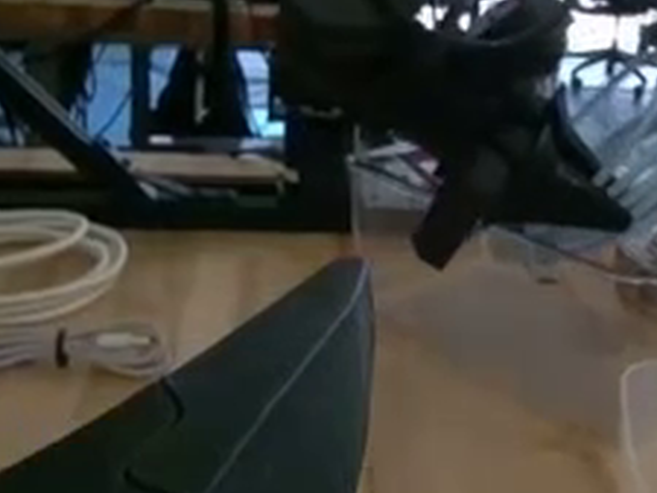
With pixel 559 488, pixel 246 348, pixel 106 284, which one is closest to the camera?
pixel 246 348

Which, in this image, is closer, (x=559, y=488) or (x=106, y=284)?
(x=559, y=488)

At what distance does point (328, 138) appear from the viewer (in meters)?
0.762

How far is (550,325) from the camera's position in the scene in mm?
612

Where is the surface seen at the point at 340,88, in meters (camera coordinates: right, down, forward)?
(0.007, -0.082, 0.494)

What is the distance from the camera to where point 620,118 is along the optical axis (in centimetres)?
53.4

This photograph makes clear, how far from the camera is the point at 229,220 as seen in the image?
0.753 meters

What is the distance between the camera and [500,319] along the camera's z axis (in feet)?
2.035

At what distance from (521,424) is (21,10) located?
136.5 cm

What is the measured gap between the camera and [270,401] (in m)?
0.074

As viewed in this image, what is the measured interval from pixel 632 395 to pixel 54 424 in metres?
0.285

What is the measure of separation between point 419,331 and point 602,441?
148mm

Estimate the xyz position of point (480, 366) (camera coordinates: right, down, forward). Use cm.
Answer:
(9.1, 7.0, 56.5)

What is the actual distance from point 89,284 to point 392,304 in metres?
0.189

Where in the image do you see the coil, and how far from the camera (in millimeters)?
[638,167], 526 millimeters

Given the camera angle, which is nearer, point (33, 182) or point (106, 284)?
point (106, 284)

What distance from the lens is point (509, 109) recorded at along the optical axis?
0.462 m

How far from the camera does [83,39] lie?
1671 mm
